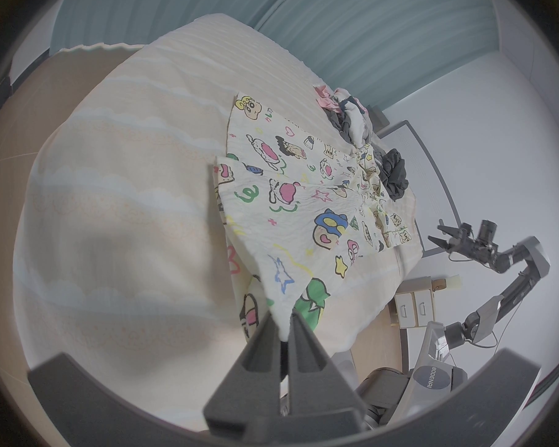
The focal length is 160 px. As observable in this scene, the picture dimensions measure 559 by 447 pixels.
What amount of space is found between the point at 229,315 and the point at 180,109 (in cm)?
21.2

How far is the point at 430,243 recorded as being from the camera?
1174 mm

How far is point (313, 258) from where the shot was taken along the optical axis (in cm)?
11.6

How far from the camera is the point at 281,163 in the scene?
0.210 meters

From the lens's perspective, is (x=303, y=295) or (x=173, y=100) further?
(x=173, y=100)

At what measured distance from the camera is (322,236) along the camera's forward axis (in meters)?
0.133

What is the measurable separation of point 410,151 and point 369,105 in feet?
2.628

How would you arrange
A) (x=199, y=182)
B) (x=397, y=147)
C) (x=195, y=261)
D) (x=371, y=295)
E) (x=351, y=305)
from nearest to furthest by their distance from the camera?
(x=195, y=261), (x=199, y=182), (x=351, y=305), (x=371, y=295), (x=397, y=147)

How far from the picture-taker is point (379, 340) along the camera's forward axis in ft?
3.385

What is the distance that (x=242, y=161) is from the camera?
0.544ft

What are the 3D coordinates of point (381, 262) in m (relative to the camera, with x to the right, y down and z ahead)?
(0.243, 0.092, 0.334)

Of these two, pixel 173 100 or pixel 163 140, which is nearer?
pixel 163 140

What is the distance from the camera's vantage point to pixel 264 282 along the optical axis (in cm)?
8.2

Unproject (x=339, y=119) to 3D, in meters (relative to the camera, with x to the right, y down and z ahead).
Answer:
(0.229, -0.404, 0.528)

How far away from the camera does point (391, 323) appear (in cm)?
126.4

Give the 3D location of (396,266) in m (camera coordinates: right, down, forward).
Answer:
(0.367, 0.135, 0.421)

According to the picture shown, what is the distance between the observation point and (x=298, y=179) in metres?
0.219

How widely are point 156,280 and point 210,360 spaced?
0.066 m

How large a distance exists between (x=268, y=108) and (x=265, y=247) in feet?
0.847

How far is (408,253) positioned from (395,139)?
61.66 inches

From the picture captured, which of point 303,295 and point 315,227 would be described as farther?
point 315,227

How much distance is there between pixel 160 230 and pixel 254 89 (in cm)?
31.3

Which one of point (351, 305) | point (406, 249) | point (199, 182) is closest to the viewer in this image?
point (199, 182)
